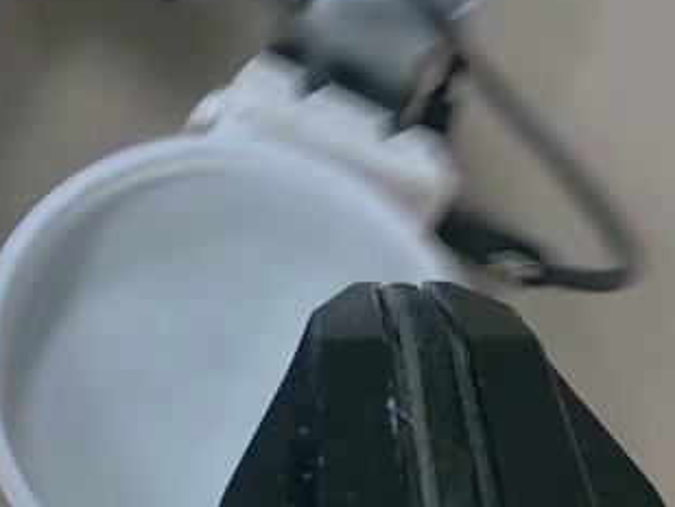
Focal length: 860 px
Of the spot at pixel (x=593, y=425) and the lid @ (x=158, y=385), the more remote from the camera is the lid @ (x=158, y=385).
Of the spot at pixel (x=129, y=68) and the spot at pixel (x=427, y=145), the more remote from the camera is the spot at pixel (x=129, y=68).
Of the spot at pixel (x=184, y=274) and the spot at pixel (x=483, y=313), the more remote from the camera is the spot at pixel (x=184, y=274).
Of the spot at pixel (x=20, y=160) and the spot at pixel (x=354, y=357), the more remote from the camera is the spot at pixel (x=20, y=160).
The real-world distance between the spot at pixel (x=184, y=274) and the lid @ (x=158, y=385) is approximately 0.7in.
